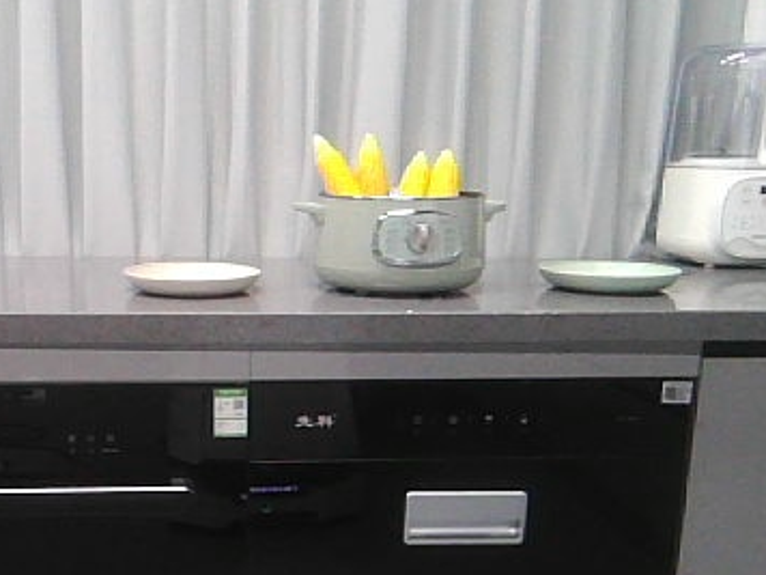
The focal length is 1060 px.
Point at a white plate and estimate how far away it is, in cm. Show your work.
Pixel: (190, 278)
Edges: (125, 279), (259, 279)
Apparent size = 259 - 125 = 134 px
Actual size ≈ 18.2 cm
Depth = focal length · actual size / apparent size = 1060 · 18.2 / 134 = 144.0 cm
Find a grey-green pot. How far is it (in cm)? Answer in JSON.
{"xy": [399, 244], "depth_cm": 139.6}
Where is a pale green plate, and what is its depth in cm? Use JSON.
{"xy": [610, 274], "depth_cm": 147.8}
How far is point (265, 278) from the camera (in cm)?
163.5
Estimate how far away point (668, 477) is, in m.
1.42
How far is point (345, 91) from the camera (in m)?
1.88
